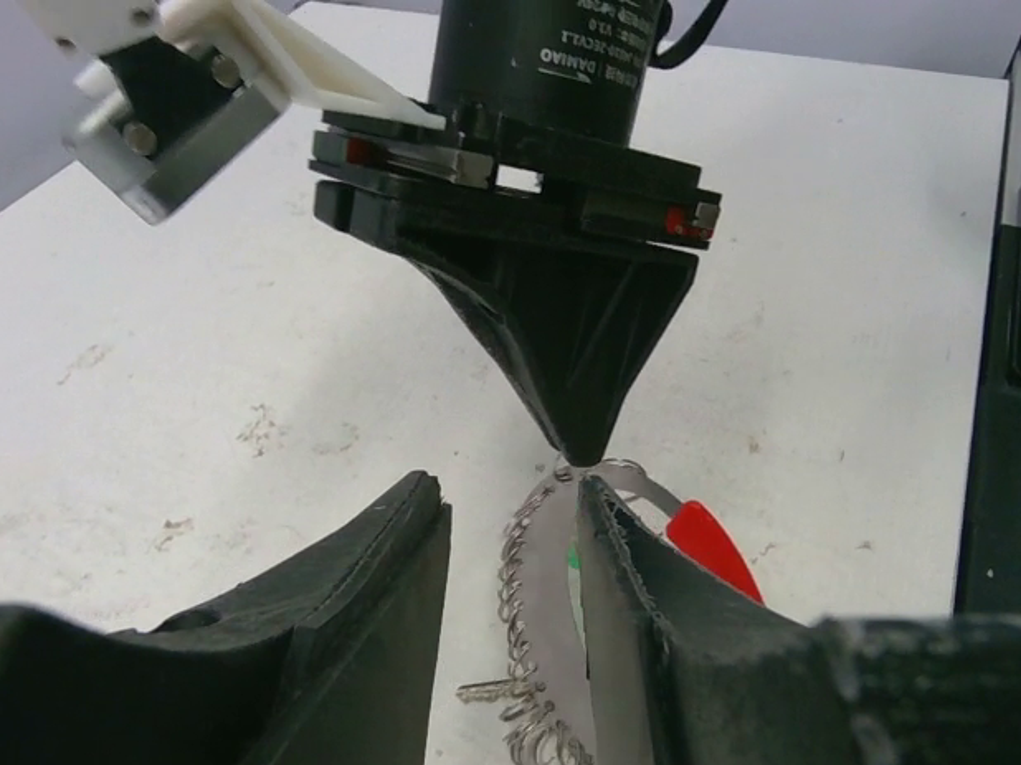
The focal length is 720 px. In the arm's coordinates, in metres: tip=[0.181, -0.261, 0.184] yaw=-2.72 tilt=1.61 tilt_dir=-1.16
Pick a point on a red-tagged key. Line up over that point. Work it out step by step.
Red-tagged key: pixel (698, 536)
Spot straight below the gripper: (550, 741)
Gap right in the image ≈ 0.055 m
Gap up in the image ≈ 0.042 m
Image right, in the arm's axes = (cos(yaw), sin(yaw)) = (cos(-2.72), sin(-2.72)) = (-0.912, -0.409)
Image up, in the arm's axes = (-sin(yaw), cos(yaw)) = (0.409, -0.912)
Move = gap right × image right + gap up × image up = 0.055 × (-0.912, -0.409) + 0.042 × (0.409, -0.912) = (-0.033, -0.061) m
Goal = tip + move = (0.181, -0.261) + (-0.033, -0.061) = (0.148, -0.322) m
Distance to move = √((-0.033)² + (-0.061)²) = 0.069 m
Lined up already (within 0.02 m)? 0.069 ≥ 0.02, so no
